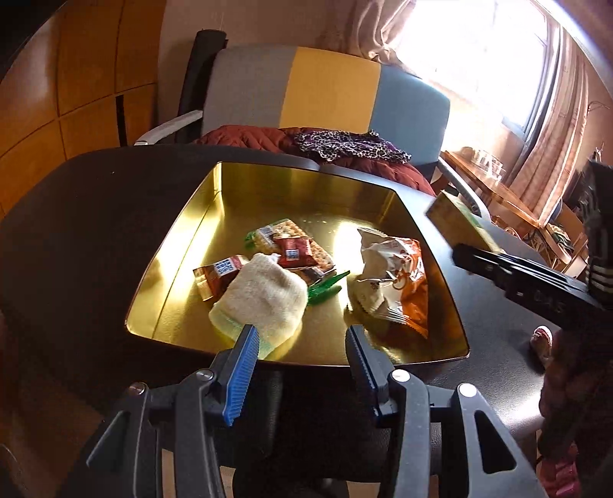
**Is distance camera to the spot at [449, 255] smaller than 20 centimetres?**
no

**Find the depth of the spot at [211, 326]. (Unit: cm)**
18.9

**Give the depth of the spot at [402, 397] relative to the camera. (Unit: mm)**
66

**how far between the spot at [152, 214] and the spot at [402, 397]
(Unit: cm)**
36.1

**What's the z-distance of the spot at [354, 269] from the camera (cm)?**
26.5

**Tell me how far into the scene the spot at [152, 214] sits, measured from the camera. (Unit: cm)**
29.1

